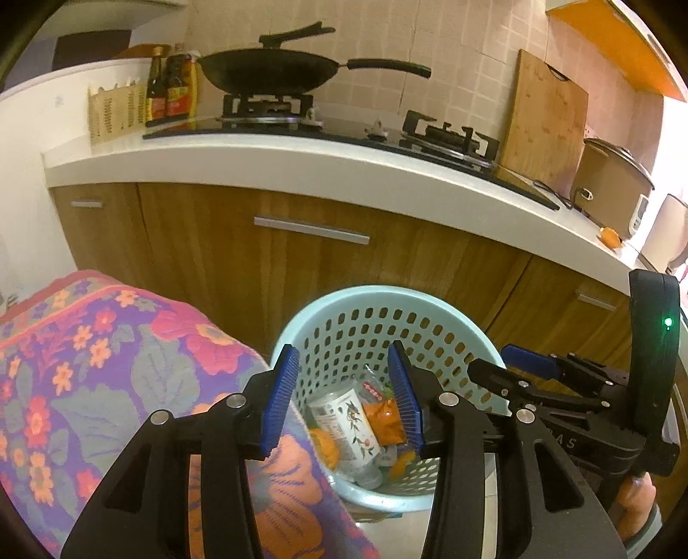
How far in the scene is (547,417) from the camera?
0.088 m

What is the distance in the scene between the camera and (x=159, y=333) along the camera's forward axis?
17.0 cm

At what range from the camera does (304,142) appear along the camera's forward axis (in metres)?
0.283

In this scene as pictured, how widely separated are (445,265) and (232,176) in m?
0.285

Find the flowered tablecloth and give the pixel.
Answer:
[108,370]

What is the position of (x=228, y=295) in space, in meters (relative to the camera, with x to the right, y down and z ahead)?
(-0.192, 0.019, 0.413)

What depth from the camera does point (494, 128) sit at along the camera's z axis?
2.077 feet

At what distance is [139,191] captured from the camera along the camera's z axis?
0.301 meters

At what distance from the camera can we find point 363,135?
339mm

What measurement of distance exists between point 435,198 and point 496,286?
0.554 feet

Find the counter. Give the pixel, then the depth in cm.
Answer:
(344, 168), 25.2 cm

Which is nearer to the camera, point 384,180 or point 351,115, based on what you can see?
point 384,180

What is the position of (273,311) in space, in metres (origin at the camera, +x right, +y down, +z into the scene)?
(-0.114, 0.044, 0.419)

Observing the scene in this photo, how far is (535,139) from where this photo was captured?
567mm

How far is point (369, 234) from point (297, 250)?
3.79 inches

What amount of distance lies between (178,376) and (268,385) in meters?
0.111

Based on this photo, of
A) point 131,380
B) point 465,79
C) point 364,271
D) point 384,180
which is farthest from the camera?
point 465,79

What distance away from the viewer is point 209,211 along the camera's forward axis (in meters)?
0.316

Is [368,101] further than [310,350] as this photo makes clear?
Yes
